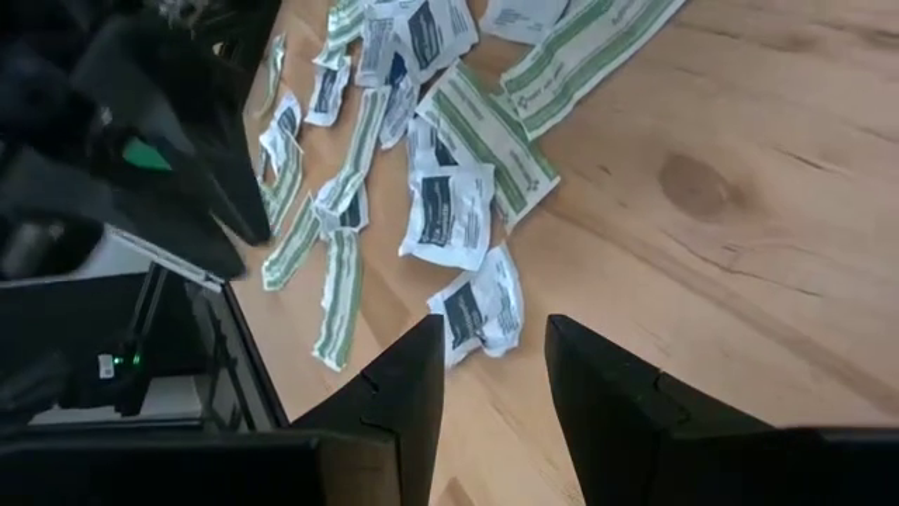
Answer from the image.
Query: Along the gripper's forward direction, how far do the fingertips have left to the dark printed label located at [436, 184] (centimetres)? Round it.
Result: 13 centimeters
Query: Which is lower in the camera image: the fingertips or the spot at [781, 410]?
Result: the spot at [781, 410]
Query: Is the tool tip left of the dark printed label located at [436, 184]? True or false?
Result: false
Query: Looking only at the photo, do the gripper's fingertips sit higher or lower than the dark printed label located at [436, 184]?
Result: lower
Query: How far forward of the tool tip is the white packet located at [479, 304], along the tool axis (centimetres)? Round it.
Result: 9 centimeters
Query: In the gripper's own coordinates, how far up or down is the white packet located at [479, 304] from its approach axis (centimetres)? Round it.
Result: 4 centimeters down
